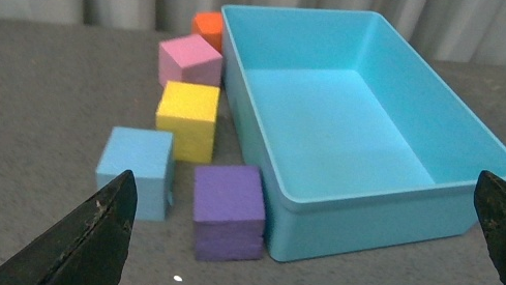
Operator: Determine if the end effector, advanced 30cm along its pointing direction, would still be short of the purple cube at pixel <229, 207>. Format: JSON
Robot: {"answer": false}
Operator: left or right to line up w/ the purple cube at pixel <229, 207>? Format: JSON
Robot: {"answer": "left"}
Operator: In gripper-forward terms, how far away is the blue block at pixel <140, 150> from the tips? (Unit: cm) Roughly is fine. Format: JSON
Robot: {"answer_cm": 22}
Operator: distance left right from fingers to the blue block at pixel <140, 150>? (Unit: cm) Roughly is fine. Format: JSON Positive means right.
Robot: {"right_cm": -12}
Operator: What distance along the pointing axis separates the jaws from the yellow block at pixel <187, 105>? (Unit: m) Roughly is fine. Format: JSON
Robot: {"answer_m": 0.29}
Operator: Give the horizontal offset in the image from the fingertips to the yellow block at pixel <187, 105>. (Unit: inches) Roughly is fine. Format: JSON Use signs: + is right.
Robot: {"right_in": -3}
